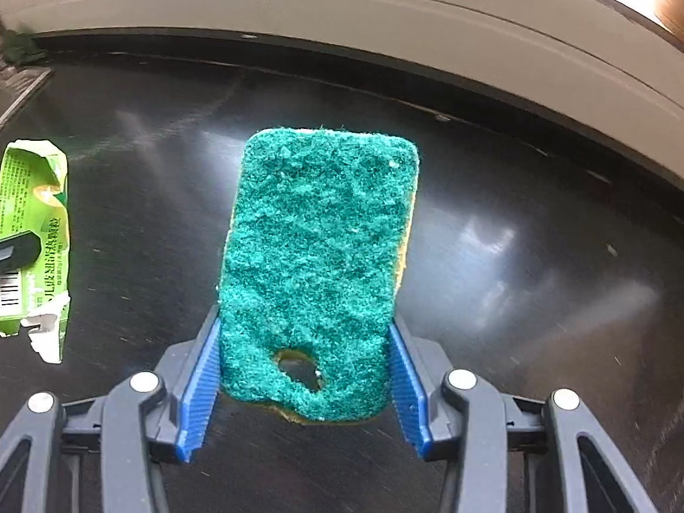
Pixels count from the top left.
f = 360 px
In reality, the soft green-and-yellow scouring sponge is 55 mm wide.
